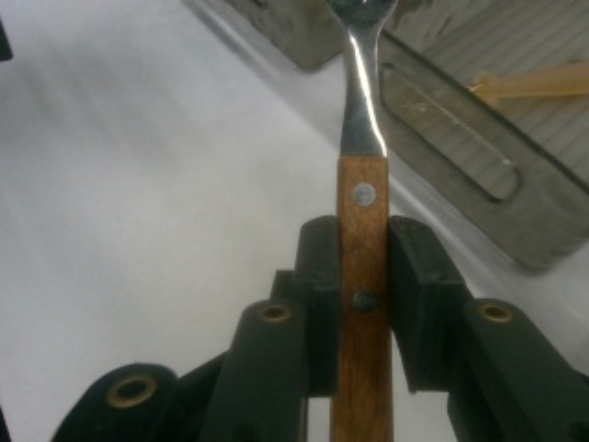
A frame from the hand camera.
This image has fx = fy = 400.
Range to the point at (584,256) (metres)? It's about 0.190 m away.
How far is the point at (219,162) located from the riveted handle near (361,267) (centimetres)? Looks like 17.8 cm.
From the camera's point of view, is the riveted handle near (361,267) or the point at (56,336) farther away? I think the point at (56,336).
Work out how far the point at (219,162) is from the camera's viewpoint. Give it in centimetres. The point at (219,162) sits about 24.8 cm away.
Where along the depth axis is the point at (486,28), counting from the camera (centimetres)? Estimated at 26.0 cm.
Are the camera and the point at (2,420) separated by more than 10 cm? Yes.
